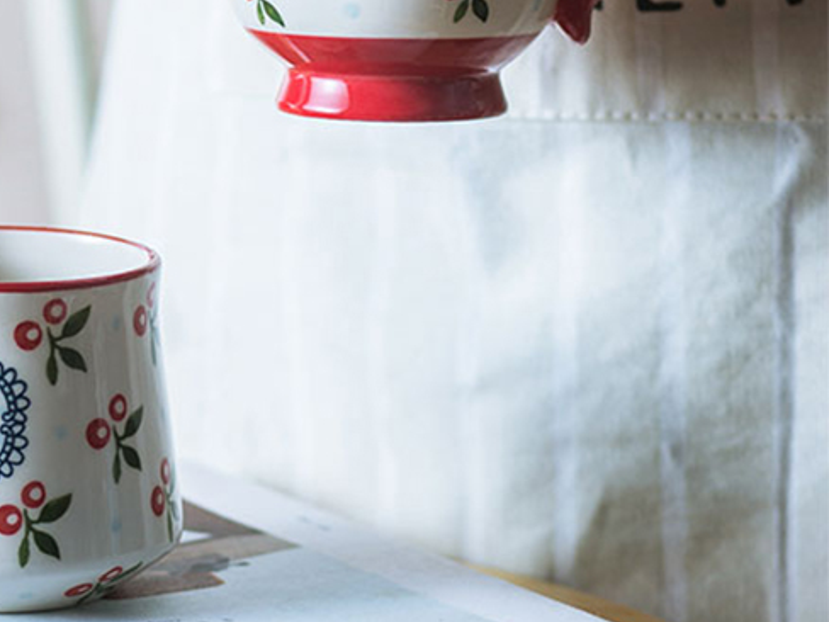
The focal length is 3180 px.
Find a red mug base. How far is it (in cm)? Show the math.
Location: (393, 79)
Endpoints: (287, 75), (498, 79)
Apparent size = sqrt((498 - 287)**2 + (79 - 75)**2) = 211 px
Actual size ~ 5.3 cm
Distance = focal length * actual size / apparent size = 3180 * 5.3 / 211 = 79.9 cm
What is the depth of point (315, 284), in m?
0.95
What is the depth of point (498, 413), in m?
0.92
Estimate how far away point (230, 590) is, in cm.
79.2
